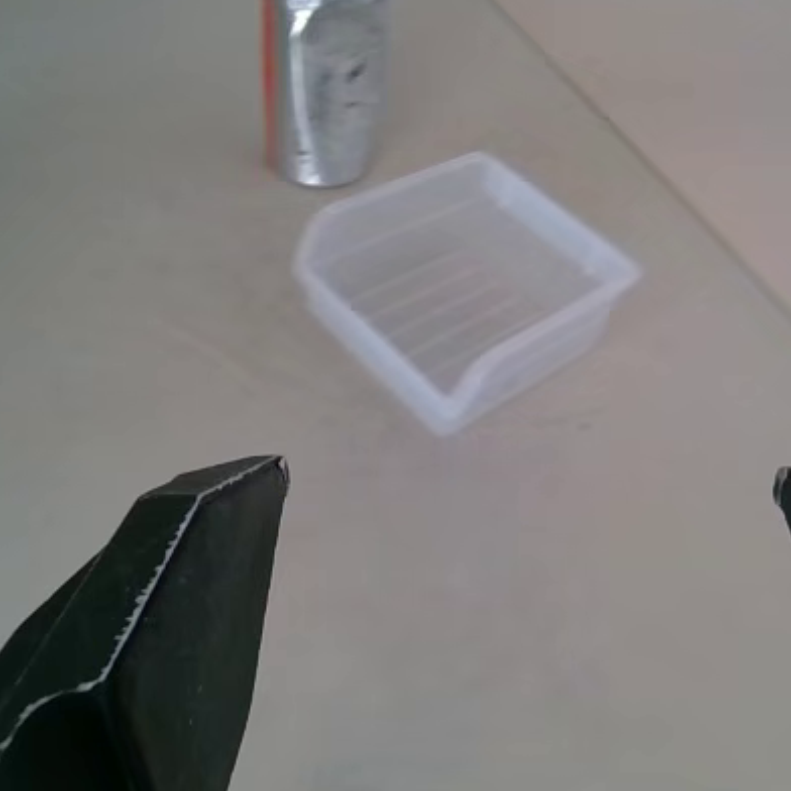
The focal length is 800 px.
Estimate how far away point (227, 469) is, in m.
0.095
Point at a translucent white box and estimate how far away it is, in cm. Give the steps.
Position in the image: (450, 275)
Opposite edges: (374, 189), (554, 369)
Size in the image = √((554 − 374)² + (369 − 189)²) = 255 px
Real size ≈ 10.9 cm
Depth = focal length × real size ÷ size in the image = 800 × 10.9 ÷ 255 = 34.2 cm
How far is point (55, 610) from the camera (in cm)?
6.4
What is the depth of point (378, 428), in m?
0.319
